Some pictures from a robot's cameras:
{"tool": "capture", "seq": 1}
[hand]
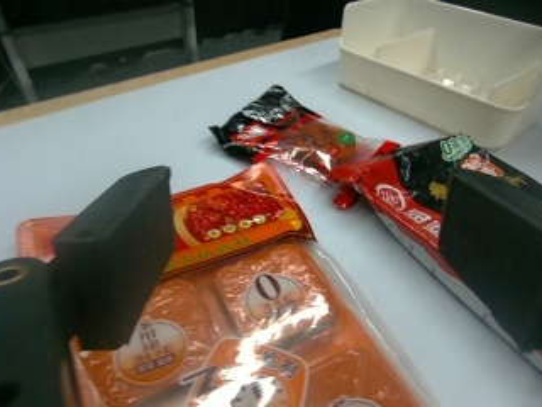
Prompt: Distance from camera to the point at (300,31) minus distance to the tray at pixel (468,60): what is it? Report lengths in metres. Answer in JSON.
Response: {"estimate_m": 1.089}

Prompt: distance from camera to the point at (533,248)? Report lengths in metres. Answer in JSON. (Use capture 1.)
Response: {"estimate_m": 0.073}

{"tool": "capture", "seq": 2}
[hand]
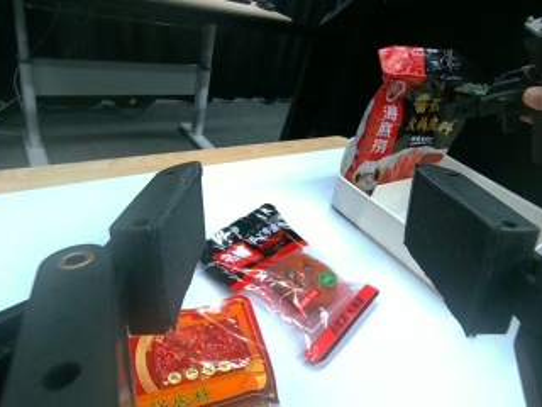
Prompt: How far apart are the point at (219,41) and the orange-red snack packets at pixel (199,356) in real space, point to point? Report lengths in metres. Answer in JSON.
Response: {"estimate_m": 2.382}

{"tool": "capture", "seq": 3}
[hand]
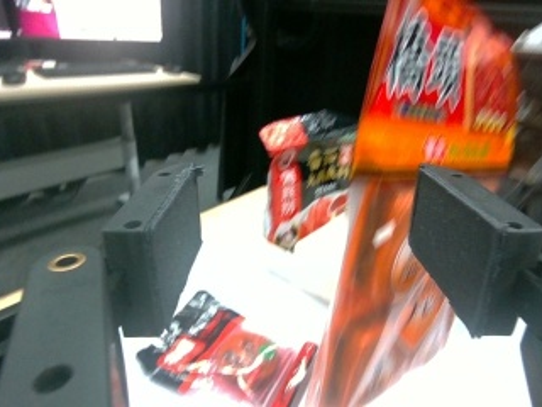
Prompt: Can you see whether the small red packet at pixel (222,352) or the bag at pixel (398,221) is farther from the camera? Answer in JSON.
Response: {"estimate": "small red packet"}

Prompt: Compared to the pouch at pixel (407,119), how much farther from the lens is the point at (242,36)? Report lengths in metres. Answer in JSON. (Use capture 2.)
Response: {"estimate_m": 1.978}

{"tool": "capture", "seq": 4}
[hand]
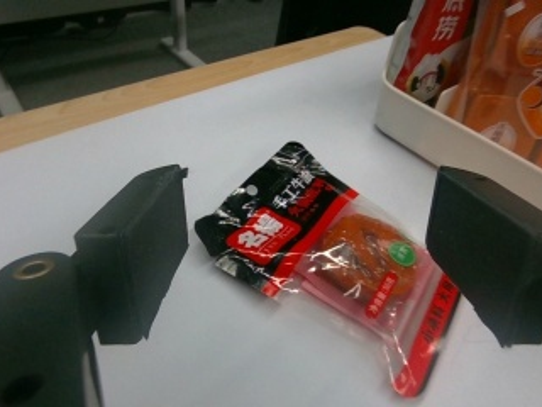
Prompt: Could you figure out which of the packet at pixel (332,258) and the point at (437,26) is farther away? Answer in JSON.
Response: {"estimate": "point at (437,26)"}

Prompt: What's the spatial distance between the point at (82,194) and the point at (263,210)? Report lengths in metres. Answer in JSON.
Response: {"estimate_m": 0.125}

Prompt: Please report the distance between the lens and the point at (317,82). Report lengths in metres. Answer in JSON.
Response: {"estimate_m": 0.405}

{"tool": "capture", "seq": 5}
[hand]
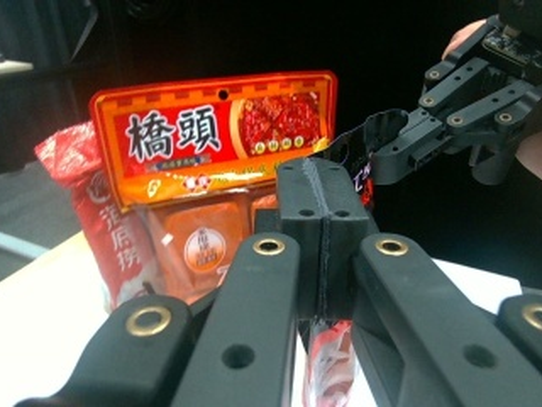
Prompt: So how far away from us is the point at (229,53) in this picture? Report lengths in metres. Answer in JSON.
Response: {"estimate_m": 1.129}

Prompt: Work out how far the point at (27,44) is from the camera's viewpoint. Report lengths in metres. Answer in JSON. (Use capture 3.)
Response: {"estimate_m": 1.566}

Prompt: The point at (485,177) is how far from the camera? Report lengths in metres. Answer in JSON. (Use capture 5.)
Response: {"estimate_m": 0.270}

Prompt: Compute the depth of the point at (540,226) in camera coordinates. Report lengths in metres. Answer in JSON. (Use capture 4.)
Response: {"estimate_m": 0.072}

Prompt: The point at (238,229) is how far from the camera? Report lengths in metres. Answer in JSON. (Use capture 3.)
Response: {"estimate_m": 0.621}

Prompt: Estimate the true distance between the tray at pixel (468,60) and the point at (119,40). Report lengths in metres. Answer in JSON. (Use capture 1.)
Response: {"estimate_m": 1.648}

